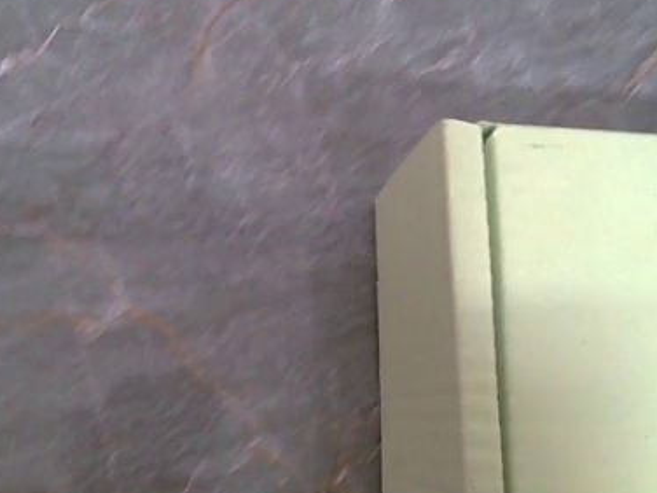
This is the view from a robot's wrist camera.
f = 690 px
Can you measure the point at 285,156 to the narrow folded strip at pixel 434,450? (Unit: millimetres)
About 66 mm.
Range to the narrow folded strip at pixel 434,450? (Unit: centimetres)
About 10.8 cm.
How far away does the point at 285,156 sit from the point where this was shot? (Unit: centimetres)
About 14.3 cm.
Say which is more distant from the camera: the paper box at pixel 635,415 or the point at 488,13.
The point at 488,13.
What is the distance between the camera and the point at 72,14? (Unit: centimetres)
About 13.8 cm.
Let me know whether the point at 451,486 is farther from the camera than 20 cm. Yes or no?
No.
